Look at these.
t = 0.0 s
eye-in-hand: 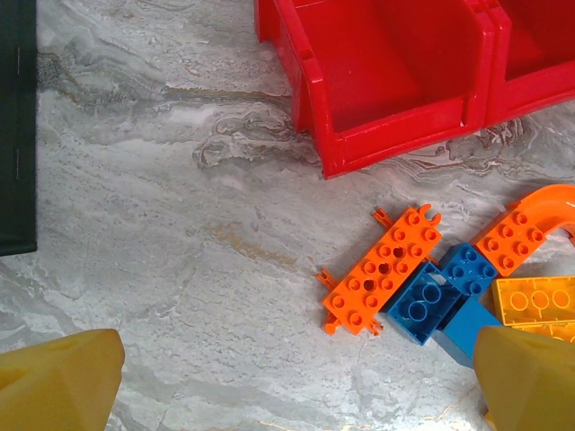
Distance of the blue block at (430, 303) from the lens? around 240 mm
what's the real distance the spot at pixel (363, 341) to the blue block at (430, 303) around 53 mm
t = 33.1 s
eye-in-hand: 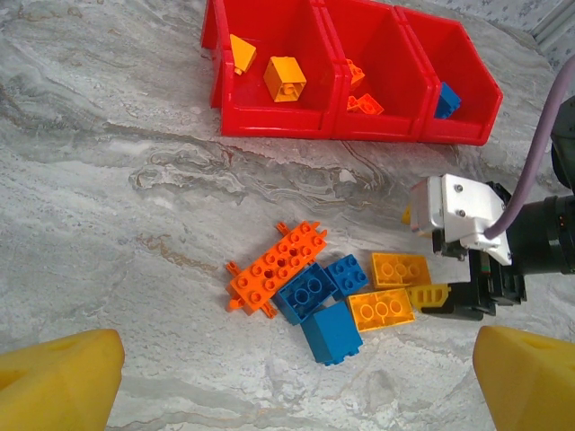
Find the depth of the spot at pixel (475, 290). around 279 mm
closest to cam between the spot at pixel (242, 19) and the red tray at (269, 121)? the red tray at (269, 121)
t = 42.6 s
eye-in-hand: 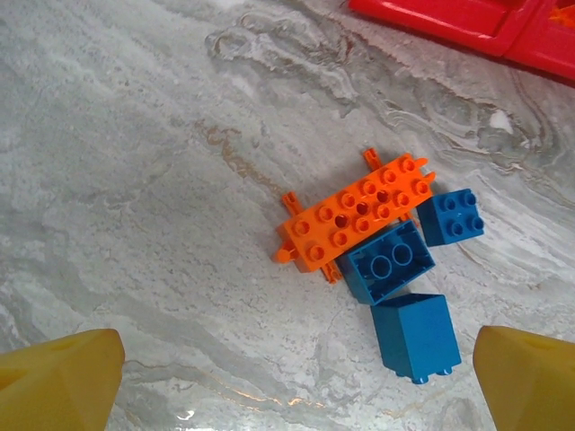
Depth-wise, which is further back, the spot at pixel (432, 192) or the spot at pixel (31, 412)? the spot at pixel (432, 192)
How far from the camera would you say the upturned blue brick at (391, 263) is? around 206 mm
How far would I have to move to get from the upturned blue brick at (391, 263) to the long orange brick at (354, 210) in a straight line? around 38 mm
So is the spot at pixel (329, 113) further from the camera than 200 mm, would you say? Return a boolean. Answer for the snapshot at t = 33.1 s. true
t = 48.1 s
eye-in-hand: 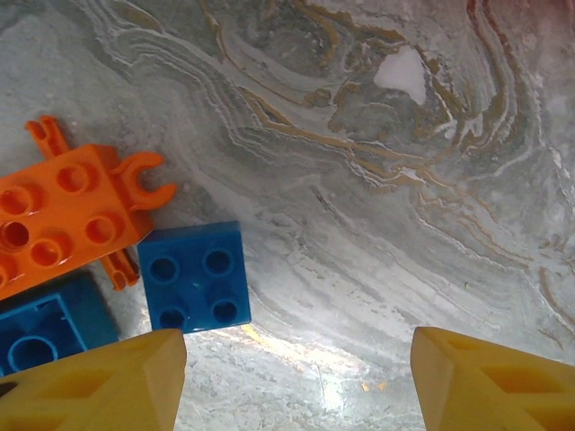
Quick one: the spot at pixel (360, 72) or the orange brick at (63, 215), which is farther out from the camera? the spot at pixel (360, 72)
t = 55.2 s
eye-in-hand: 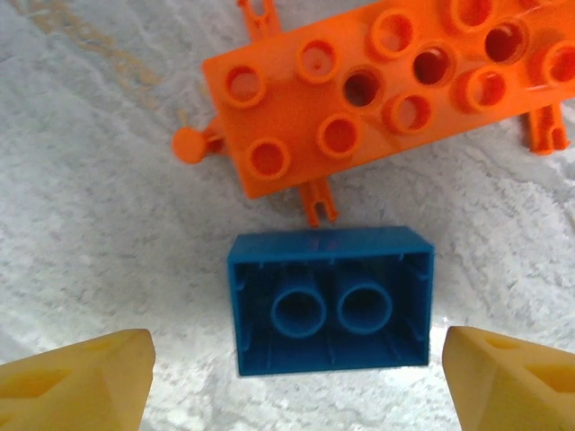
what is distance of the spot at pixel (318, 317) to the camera around 87 mm
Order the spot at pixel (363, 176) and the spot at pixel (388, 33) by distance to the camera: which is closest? the spot at pixel (388, 33)
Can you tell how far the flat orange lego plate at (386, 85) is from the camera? around 75 mm
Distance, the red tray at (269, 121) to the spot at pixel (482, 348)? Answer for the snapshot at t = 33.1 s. around 297 mm
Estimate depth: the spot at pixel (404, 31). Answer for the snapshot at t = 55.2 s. around 73 mm
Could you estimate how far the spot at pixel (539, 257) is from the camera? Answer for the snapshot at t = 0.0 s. around 275 mm
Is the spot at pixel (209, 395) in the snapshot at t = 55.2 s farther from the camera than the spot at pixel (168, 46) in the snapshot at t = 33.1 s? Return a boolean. false
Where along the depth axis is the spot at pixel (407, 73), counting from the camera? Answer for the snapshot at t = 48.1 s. around 130 mm
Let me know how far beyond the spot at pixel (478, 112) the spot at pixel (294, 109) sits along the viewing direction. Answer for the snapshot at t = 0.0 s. around 35 mm
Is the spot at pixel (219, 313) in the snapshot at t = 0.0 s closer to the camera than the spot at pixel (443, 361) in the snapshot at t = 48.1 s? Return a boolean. false
